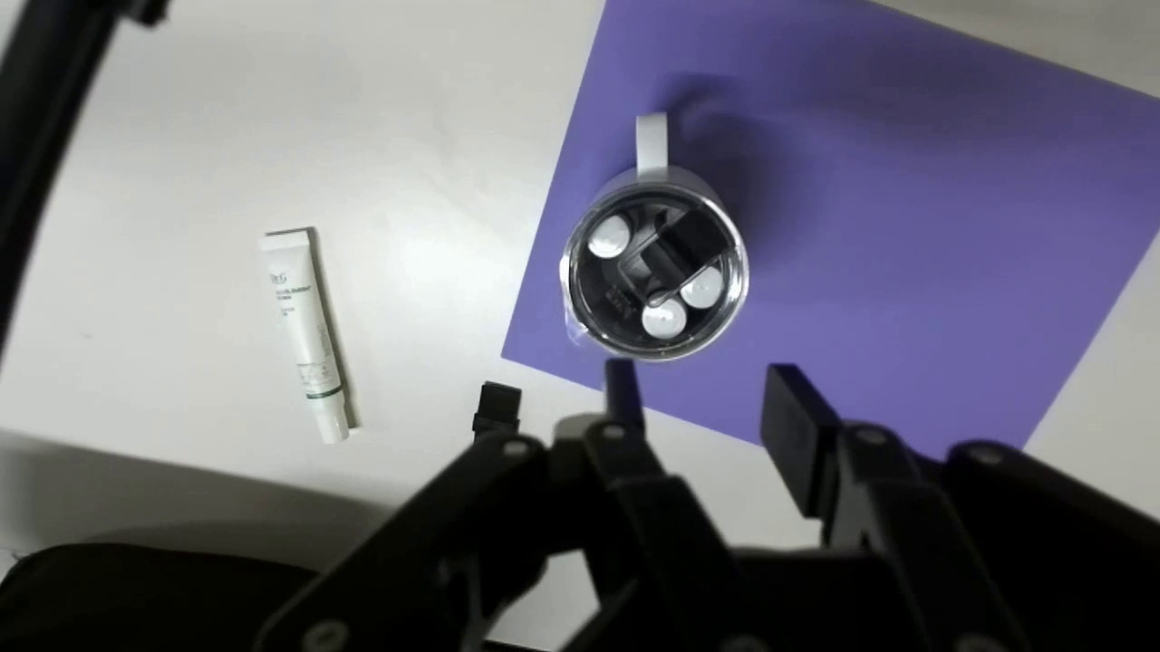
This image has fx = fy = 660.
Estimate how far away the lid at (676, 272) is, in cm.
30.3
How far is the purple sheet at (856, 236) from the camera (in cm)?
38.1
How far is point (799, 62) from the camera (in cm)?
36.0
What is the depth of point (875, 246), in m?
0.387
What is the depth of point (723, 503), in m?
0.455
